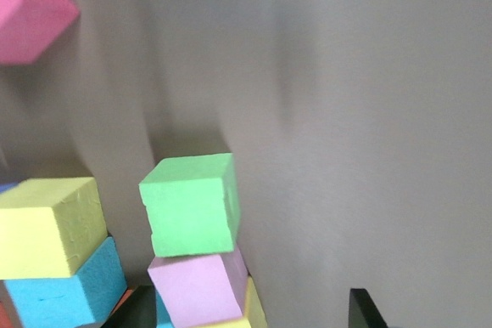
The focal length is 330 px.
Report the depth value at the yellow block seen at (52, 218).
Options: 235 millimeters | 122 millimeters

235 millimeters

Left of the end effector or right of it, where's the yellow block seen at (52, 218)?
Options: right | left

left

Tell the distance of the fingers tips to the bright green matte foam cube seen at (189, 193).
Options: 94 millimeters | 57 millimeters

94 millimeters

